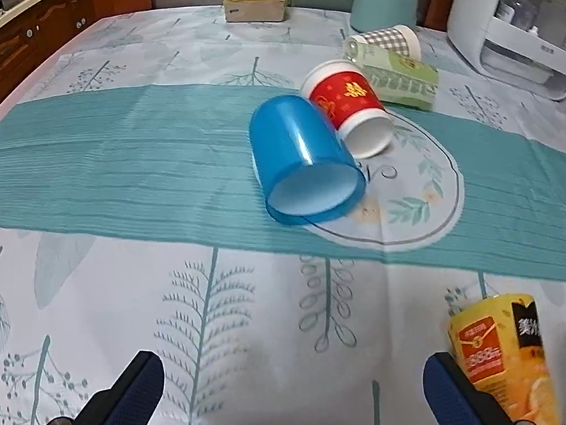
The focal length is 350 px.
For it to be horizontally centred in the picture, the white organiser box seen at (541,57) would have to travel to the left.
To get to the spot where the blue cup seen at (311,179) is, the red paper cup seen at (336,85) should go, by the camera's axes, 1 inch left, 4 inches down and 2 inches back.
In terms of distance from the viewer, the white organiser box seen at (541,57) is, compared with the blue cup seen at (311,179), farther.
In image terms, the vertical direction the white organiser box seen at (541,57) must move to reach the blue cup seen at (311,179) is down.
